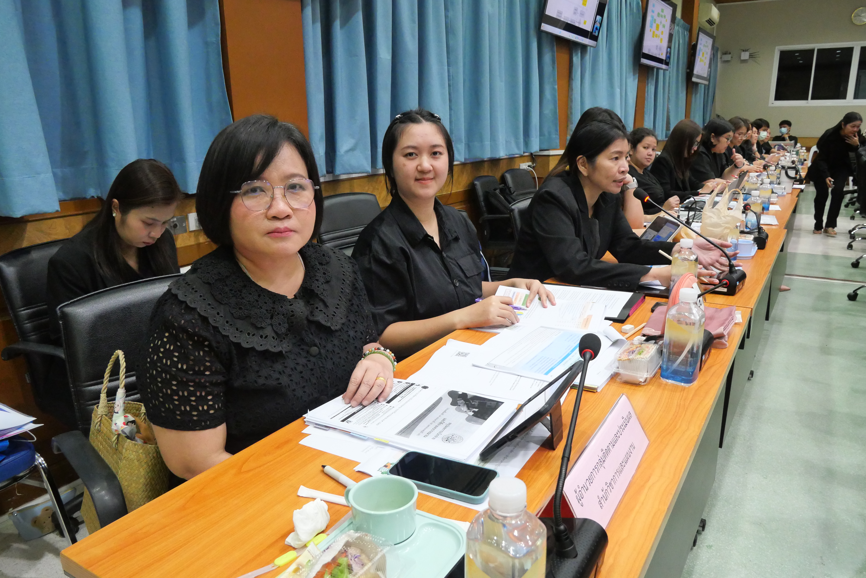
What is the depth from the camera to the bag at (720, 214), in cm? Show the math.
Opposite edges: (725, 188), (725, 241)
True span parallel to the image plane ~ 22.9 cm
Apparent span = 241 - 188 = 53 px
Focal length ~ 580 px
Distance from the camera = focal length * true span / apparent span = 580 * 22.9 / 53 = 250.6 cm
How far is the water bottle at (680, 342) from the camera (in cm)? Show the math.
Opposite edges: (688, 287), (678, 384)
True span parallel to the image plane ~ 19.3 cm
Apparent span = sqrt((688 - 678)**2 + (384 - 287)**2) = 98 px
Distance from the camera = focal length * true span / apparent span = 580 * 19.3 / 98 = 114.2 cm
